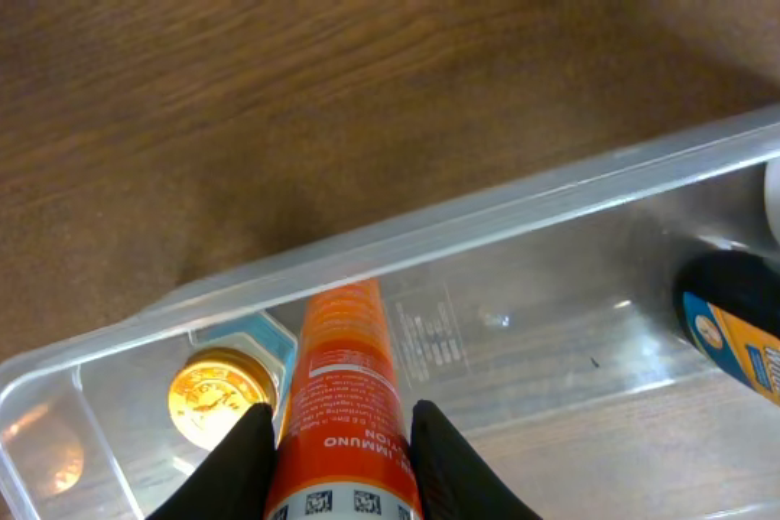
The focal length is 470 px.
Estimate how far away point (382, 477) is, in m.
0.073
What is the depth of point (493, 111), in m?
0.194
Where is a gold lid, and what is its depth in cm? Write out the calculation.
Pixel: (223, 383)
Edges: (172, 421), (260, 364)
Apparent size = √((260 - 172)² + (421 - 364)²) = 105 px
Real size ≈ 4.0 cm
Depth = focal length × real size / apparent size = 470 × 4.0 / 105 = 17.9 cm
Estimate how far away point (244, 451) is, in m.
0.072
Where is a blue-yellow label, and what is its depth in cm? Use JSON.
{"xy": [743, 348], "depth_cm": 16.7}
